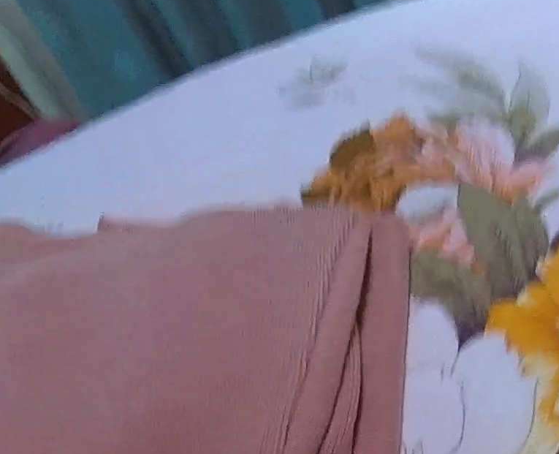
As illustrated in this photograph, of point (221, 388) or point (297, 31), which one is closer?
point (221, 388)

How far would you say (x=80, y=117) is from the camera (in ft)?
4.507

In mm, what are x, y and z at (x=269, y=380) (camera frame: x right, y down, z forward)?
(-3, 47, 162)

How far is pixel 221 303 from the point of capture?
19.3 cm

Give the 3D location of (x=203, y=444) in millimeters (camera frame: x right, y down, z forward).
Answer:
(-23, 65, 153)

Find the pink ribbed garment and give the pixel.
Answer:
[128, 364]

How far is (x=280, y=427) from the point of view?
14.8 cm

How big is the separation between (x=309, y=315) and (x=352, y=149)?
0.458ft

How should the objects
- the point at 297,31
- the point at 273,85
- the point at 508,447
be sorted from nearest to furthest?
1. the point at 508,447
2. the point at 273,85
3. the point at 297,31

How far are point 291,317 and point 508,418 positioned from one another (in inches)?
3.10

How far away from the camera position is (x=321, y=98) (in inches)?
13.47

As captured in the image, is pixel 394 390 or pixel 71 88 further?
pixel 71 88

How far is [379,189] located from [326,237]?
7.0 centimetres

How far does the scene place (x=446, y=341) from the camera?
0.610ft

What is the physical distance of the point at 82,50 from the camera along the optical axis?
121.9 cm

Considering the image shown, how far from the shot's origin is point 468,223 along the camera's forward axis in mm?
224

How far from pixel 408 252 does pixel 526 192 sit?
0.063m

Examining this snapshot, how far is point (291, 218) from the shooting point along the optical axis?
0.716ft
